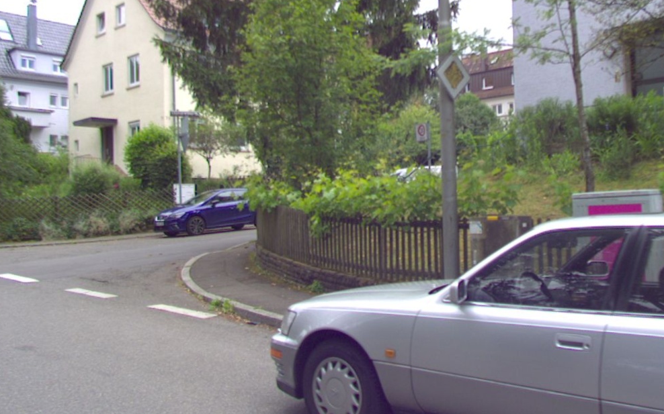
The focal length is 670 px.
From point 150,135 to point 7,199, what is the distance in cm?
534

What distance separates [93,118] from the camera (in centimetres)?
3381

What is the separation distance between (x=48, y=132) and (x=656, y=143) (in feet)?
146

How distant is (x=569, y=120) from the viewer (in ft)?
51.4

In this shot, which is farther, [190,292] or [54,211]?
[54,211]

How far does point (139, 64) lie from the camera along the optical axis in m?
30.7

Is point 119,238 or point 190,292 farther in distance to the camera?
point 119,238

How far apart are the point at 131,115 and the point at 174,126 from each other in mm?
2944

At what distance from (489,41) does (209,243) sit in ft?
40.7

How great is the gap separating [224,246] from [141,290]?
6.41 meters

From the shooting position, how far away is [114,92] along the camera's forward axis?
32273 mm

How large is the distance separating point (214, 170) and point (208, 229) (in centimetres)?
958

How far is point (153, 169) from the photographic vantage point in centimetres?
2554

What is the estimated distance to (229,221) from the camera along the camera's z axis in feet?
73.3

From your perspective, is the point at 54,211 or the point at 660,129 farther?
the point at 54,211

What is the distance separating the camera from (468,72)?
7.56 metres

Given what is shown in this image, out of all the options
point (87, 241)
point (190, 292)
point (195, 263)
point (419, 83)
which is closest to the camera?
point (190, 292)

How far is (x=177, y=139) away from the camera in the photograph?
24.5 meters

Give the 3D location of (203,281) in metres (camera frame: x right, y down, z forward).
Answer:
(-2.13, 1.21, 11.43)

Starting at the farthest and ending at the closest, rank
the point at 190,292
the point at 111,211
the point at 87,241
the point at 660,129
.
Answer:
1. the point at 111,211
2. the point at 87,241
3. the point at 660,129
4. the point at 190,292

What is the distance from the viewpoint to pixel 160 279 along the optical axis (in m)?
12.3

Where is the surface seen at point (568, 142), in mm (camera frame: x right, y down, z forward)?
(4947, -1312, 13640)

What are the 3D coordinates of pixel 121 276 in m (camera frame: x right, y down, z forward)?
(-3.89, 1.25, 12.87)
